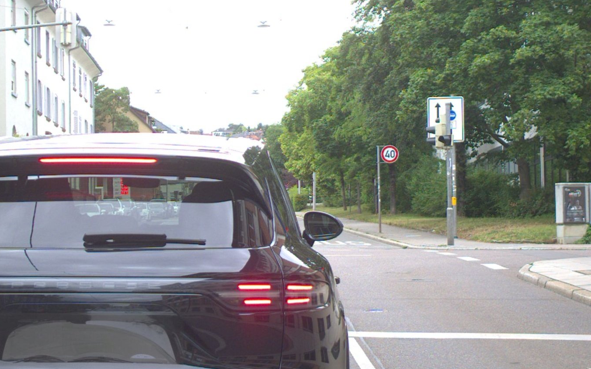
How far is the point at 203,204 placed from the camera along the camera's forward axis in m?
5.65

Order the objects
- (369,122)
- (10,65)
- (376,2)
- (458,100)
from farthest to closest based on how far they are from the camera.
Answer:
(10,65), (369,122), (376,2), (458,100)

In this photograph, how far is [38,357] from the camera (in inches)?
210

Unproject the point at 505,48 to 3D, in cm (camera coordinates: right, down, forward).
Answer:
(586, -378, 4191)

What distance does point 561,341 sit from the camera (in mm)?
13912

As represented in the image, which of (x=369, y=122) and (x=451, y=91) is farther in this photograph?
(x=369, y=122)

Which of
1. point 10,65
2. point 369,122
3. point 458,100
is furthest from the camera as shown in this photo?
point 10,65

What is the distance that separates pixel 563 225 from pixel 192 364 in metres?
37.8

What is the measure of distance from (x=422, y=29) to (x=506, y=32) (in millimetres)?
4432

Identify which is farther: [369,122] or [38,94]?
[38,94]

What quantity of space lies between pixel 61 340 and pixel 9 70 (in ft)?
211

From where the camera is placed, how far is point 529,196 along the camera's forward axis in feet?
178

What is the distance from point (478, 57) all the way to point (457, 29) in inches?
72.9

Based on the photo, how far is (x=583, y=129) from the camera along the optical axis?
41.1 m

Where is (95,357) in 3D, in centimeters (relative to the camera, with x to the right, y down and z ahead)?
(-71, 61, 530)

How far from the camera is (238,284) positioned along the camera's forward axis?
17.9 ft

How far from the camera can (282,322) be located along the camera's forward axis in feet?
17.8

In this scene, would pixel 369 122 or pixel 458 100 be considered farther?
pixel 369 122

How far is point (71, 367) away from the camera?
17.7ft

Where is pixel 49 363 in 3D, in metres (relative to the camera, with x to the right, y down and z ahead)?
(-0.86, 0.63, 5.25)

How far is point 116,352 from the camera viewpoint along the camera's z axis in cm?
537

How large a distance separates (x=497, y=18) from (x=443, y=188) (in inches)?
1170

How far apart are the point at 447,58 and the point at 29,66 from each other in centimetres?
3257
